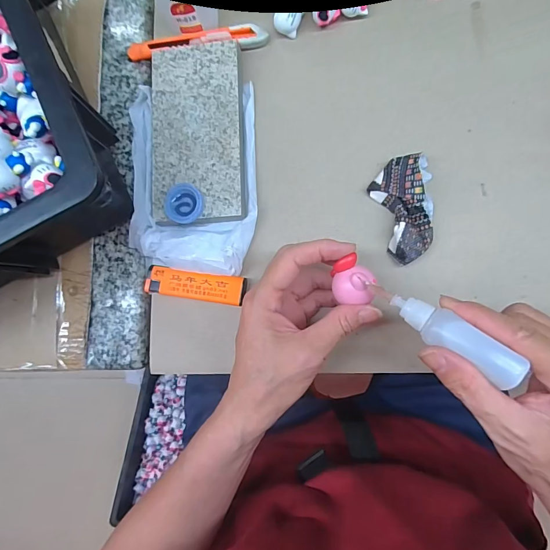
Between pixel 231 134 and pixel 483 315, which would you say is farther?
pixel 231 134

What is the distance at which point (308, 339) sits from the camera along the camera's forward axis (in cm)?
23.8

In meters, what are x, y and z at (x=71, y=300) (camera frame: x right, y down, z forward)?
(-0.170, 0.022, 0.315)

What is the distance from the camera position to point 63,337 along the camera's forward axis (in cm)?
31.1

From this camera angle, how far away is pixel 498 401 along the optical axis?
196mm

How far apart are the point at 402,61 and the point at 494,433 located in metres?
0.28

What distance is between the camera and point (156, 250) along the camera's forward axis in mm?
305

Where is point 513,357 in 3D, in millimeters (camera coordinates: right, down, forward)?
(122, 42, 192)

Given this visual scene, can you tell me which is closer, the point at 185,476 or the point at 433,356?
the point at 433,356

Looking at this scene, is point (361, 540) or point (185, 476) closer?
point (361, 540)

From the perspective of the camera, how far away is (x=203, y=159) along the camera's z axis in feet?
1.00

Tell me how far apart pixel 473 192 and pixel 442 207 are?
0.03 metres

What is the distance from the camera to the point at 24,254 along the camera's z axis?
28.0 centimetres

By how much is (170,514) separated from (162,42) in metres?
0.38

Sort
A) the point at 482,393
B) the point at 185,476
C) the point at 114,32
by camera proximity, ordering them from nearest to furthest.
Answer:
the point at 482,393
the point at 185,476
the point at 114,32

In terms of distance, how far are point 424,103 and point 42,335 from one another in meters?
0.37

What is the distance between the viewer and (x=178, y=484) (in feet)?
0.86

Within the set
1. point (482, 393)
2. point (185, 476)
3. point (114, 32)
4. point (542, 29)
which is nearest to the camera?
point (482, 393)

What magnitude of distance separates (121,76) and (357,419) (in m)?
0.38

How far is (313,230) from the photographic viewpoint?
30.6 centimetres

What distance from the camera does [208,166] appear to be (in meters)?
0.30

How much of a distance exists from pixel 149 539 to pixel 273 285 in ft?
0.66

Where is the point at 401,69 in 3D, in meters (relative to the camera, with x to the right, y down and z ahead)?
(0.103, -0.166, 0.305)
